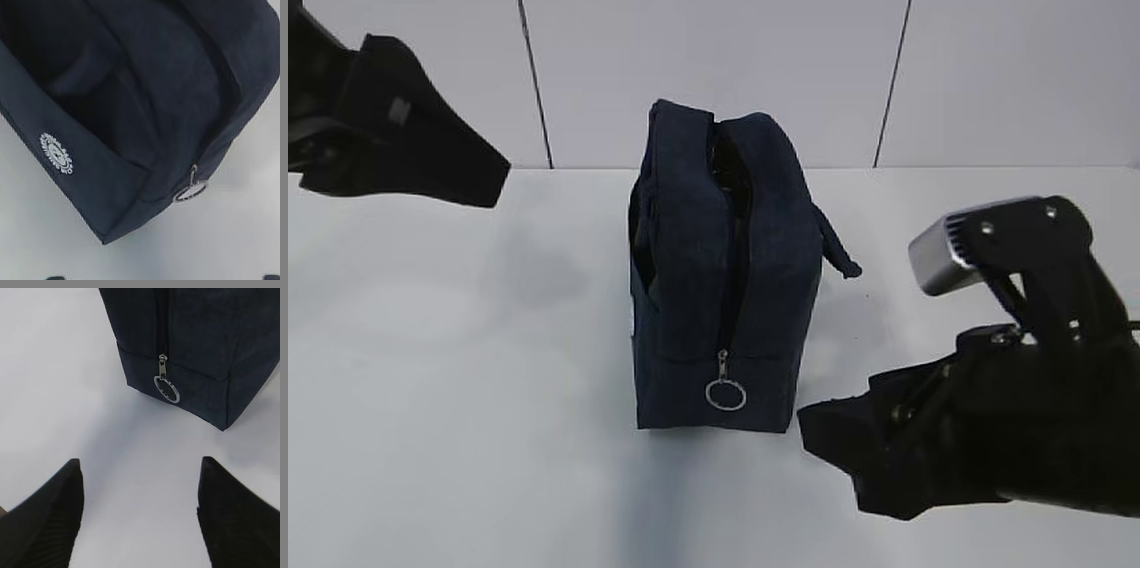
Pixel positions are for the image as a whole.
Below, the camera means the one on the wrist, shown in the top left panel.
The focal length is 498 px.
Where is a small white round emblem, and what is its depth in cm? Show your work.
Position in the image: (56, 152)
Edges: (41, 135), (71, 172)
Size in the image = √((71 − 41)² + (172 − 135)²) = 48 px
Real size ≈ 3.1 cm
Depth = focal length × real size ÷ size in the image = 498 × 3.1 ÷ 48 = 32.2 cm
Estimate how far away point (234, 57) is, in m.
0.269
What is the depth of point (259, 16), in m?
0.284
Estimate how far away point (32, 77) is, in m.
0.302
